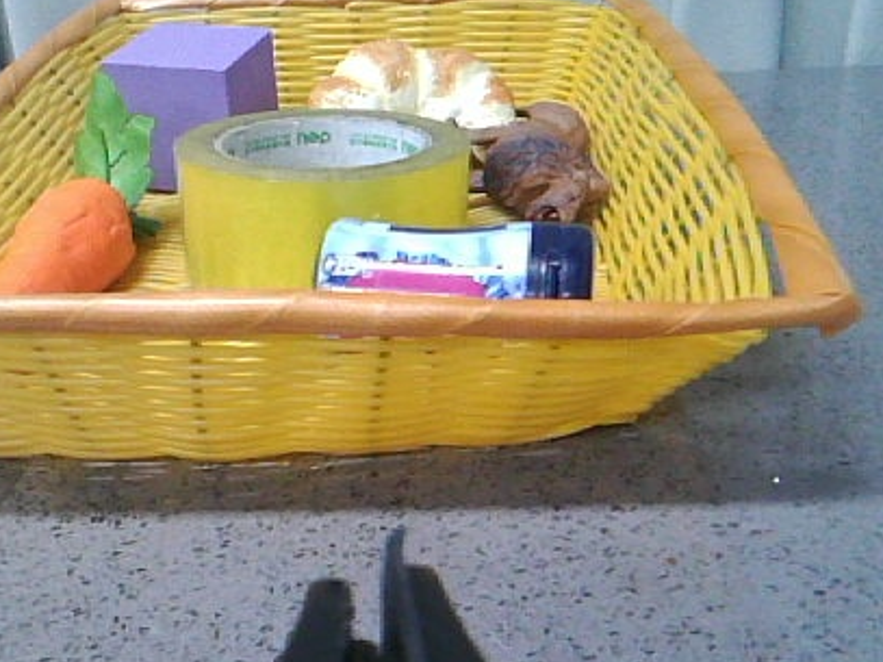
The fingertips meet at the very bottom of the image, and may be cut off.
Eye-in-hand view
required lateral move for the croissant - right
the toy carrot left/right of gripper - left
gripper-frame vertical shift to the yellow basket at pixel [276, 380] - 0.025 m down
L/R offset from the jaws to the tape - 0.016 m left
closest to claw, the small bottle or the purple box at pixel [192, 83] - the small bottle
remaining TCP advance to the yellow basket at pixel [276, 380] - 0.148 m
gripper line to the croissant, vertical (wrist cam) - 0.022 m up
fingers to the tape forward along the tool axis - 0.254 m
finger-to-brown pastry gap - 0.344 m
